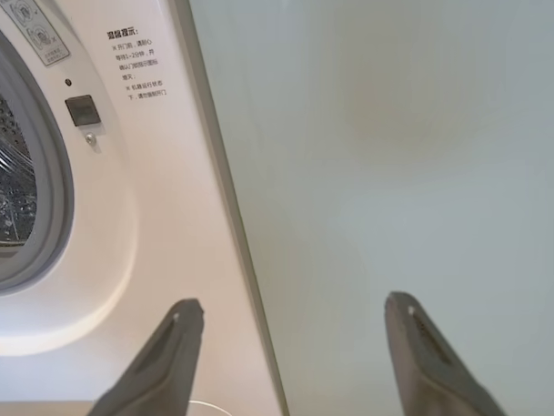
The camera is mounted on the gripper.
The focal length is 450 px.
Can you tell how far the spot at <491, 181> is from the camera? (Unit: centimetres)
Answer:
33.5 cm
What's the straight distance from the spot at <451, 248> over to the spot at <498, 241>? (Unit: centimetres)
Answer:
3.8 cm
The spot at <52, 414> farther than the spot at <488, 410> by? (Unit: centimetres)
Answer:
49.0 cm
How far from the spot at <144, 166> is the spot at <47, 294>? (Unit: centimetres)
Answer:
21.9 cm
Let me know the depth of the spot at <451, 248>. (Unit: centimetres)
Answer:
36.7 cm
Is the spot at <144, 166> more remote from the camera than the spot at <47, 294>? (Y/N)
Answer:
N
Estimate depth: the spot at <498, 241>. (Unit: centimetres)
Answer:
35.9 cm
